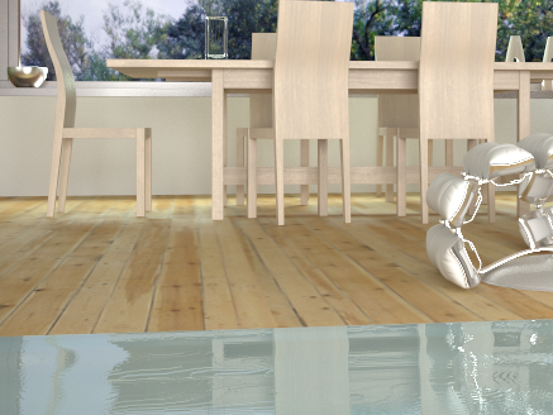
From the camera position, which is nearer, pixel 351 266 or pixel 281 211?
pixel 351 266

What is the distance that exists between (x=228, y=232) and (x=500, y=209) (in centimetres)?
181

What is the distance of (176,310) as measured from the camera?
2776 millimetres

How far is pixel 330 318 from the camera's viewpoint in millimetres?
2630

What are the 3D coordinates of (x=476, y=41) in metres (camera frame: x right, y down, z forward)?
(0.92, -0.77, 5.08)

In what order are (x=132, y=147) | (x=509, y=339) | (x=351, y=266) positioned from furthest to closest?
1. (x=132, y=147)
2. (x=351, y=266)
3. (x=509, y=339)

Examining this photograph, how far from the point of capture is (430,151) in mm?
7010

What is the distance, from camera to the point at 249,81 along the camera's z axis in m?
5.37

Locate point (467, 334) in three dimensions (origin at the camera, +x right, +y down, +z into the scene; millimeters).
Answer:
(408, 272, 2393)

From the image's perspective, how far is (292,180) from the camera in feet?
19.3

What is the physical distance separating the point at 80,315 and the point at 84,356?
0.49 metres

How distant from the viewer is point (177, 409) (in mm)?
1817

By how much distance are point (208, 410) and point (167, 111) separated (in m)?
5.70

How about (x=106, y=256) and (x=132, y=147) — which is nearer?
(x=106, y=256)

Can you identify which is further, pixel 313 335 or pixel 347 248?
pixel 347 248

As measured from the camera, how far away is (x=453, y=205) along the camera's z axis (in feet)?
9.71

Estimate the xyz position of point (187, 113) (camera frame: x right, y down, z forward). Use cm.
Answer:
(-57, -62, 740)

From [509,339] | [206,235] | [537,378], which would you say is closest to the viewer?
[537,378]

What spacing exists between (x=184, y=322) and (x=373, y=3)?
18.4 feet

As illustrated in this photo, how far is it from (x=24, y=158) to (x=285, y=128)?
277cm

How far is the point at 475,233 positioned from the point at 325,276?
1.44 m

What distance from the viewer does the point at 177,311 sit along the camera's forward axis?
9.04 feet

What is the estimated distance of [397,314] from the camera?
267 cm
